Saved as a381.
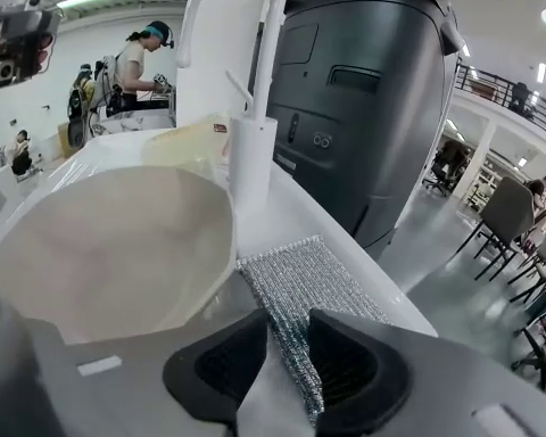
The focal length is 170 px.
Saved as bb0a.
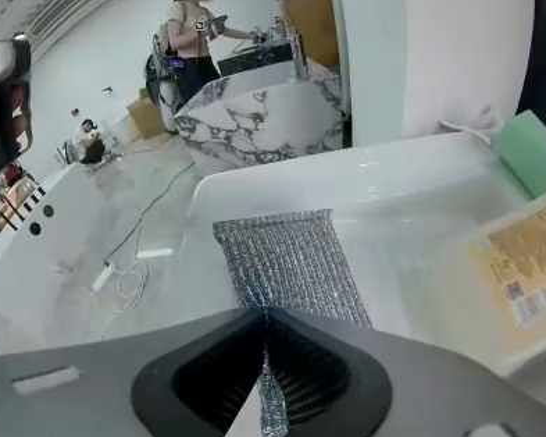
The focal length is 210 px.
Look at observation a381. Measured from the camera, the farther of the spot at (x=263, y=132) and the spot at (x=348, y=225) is the spot at (x=348, y=225).
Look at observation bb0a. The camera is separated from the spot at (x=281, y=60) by 1057 millimeters.
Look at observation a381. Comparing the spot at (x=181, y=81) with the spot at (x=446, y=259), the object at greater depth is the spot at (x=446, y=259).
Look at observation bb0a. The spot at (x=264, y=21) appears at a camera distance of 2286 millimeters.
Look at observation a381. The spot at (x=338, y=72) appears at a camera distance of 312 millimeters.
